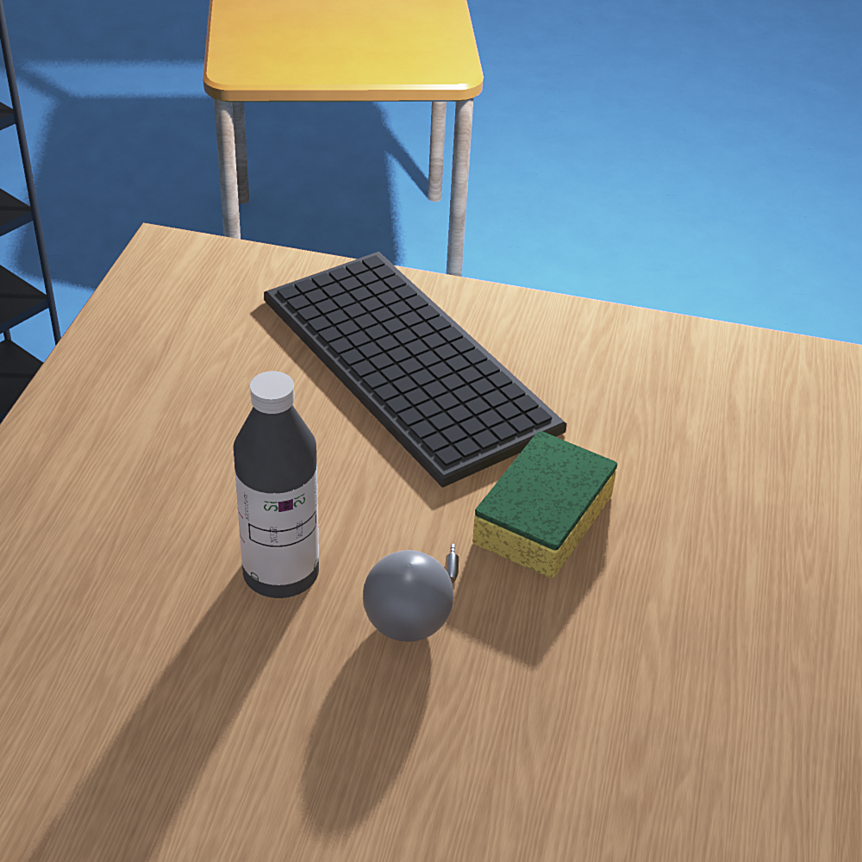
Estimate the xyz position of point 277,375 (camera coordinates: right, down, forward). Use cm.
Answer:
(-10.6, -3.8, 96.3)

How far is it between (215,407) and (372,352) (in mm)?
150

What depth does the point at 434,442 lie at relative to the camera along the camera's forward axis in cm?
117.0

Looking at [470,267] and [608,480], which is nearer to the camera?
[608,480]

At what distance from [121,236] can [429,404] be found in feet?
5.19

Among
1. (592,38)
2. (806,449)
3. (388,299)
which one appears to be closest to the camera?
(806,449)

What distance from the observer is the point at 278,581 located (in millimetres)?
1046

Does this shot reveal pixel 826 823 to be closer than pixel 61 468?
Yes

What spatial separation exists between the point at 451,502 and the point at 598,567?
0.437 feet

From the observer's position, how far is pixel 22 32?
3232 mm

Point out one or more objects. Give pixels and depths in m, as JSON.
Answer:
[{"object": "plug", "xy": [452, 564], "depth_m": 1.077}, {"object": "bottle", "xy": [277, 491], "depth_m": 0.983}]

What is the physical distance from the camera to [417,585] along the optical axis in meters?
0.99

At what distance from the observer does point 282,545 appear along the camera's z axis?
1020 millimetres

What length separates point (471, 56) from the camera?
224.8 cm

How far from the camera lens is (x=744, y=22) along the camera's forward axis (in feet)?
11.21

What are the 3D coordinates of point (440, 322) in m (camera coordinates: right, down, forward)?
(0.009, -0.100, 1.293)

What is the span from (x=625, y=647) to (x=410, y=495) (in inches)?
8.80

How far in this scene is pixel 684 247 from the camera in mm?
2681
